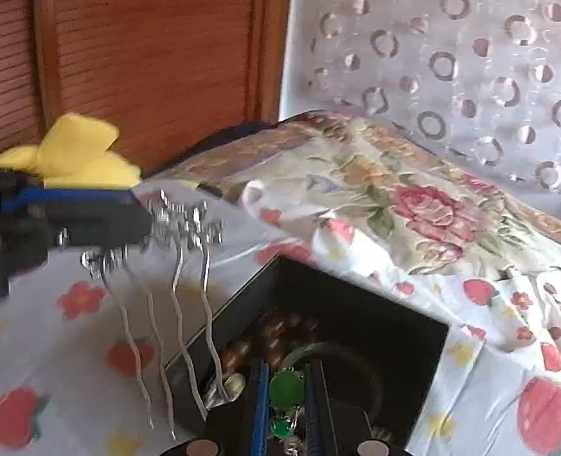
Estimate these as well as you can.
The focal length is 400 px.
Operator: Please tell me the depth of the black jewelry box at column 389, row 336 as seen from the camera. Report lengths in centimeters.
Robot: 24.7 cm
Operator: how far away is the point at column 130, row 237 from the point at column 450, row 210
Report lengths in centimeters.
Robot: 100.7 cm
Operator: Does the camera see the comb at column 177, row 306 from a shorter distance than the wooden headboard at column 96, row 4?
Robot: yes
Operator: Is the green bead earring at column 284, row 392 nearer than 5 cm to the camera or not?
Robot: no
Operator: Can you tell how far the point at column 450, row 210 is from the camera? Report lengths in centimeters.
Robot: 100.8 cm
Operator: I want to know how far the point at column 355, row 437 is from the black jewelry box at column 389, row 336. Report lengths in centimeters.
Robot: 18.2 cm
Operator: As seen in the photo, which lies farther from the camera: the point at column 355, row 437 or the point at column 424, row 52?
Robot: the point at column 424, row 52
Operator: Depth-wise, which is further back, the point at column 105, row 210 or the point at column 287, row 221?
Robot: the point at column 287, row 221
